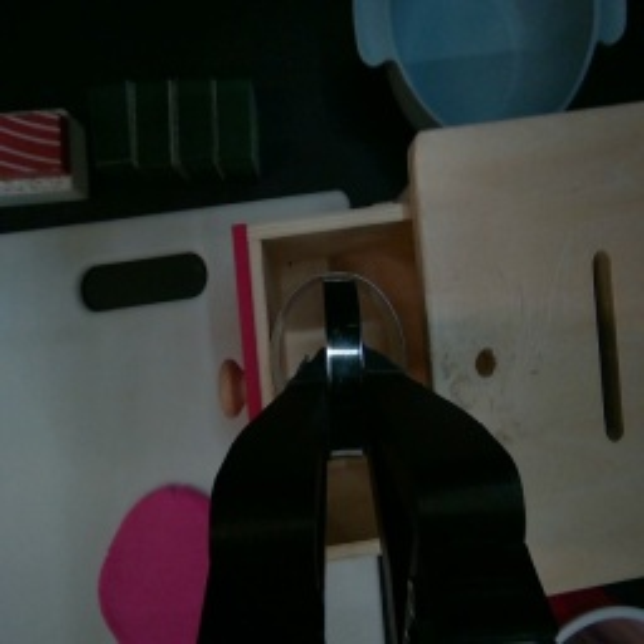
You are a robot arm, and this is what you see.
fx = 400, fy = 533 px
> Roughly how far is the point at (479, 139) from the point at pixel (177, 119) in the actual scene?
17.4 cm
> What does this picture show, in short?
A black robotic gripper is positioned over a pulled-out wooden drawer, surrounded by a bowl, a white board and toy-like blocks on a dark surface.
> From the camera, how far is the point at (192, 159)?
23.9 cm
> Please tell me whether the point at (479, 139) or the point at pixel (177, 119) is farther from the camera.
the point at pixel (177, 119)
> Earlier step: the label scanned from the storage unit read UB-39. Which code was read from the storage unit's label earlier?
The label read UB-39.
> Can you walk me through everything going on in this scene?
A black gripper reaches over an open wooden drawer with a pinkish-red front and seems to be holding a clear round object by its rim. To the right is a pale wooden box top with a slot and a small hole, and a blue-grey bowl sits above it. On the left are a white board with a dark oblong opening, a flat pink shape, a dark green block with pale lines and a red-and-white striped block.
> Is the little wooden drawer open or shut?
It's open.
